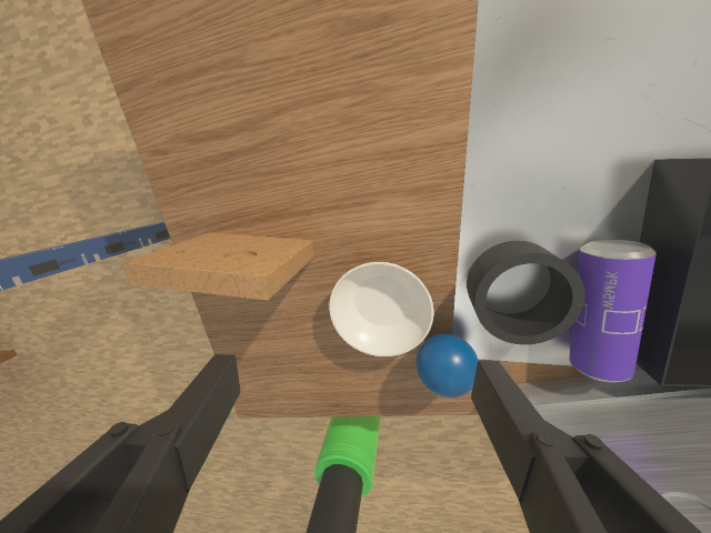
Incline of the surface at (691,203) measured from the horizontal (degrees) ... 90
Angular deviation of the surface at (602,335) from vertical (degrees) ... 57
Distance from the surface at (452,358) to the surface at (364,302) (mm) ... 116
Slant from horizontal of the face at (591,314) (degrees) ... 56
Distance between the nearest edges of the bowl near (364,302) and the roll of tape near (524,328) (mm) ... 40
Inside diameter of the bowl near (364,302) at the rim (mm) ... 113
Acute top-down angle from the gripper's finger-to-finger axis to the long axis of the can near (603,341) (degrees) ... 82
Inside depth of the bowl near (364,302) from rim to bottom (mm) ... 27
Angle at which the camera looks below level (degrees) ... 69
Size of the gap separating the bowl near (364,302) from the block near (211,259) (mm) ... 40
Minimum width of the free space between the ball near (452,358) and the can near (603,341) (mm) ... 95
